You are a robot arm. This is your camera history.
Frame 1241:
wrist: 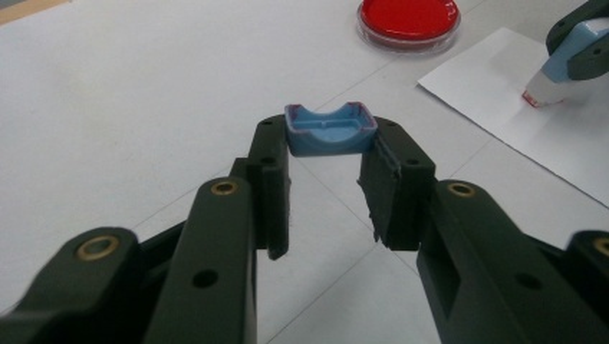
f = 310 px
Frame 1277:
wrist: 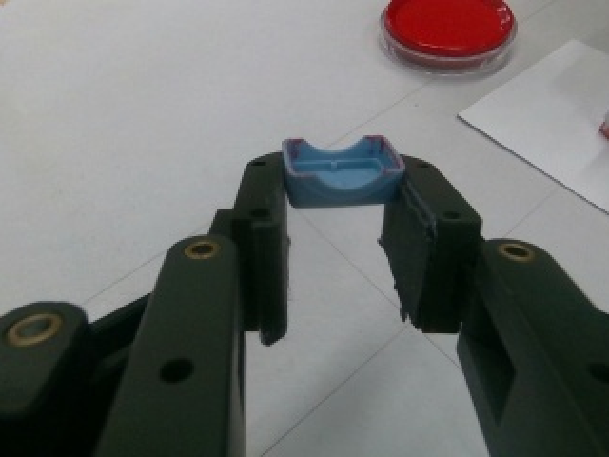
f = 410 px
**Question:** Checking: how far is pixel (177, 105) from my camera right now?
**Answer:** Around 9.3 inches.

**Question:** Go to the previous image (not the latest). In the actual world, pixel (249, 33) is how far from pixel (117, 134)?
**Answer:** Close to 5.3 inches.

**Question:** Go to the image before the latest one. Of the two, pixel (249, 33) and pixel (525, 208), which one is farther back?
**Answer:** Pixel (249, 33) is more distant.

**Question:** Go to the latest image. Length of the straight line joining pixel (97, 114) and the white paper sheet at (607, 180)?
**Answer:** Around 10.4 inches.

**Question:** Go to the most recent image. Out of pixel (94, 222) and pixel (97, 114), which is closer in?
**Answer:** Pixel (94, 222) is the nearer one.

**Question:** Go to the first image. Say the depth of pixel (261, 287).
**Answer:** Close to 5.7 inches.

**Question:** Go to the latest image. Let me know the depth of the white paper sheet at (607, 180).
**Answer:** The depth is 7.4 inches.

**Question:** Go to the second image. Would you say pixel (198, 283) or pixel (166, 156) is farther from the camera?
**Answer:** Pixel (166, 156) is more distant.

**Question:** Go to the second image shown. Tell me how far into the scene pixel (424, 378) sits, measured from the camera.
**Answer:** I'd say 5.7 inches.

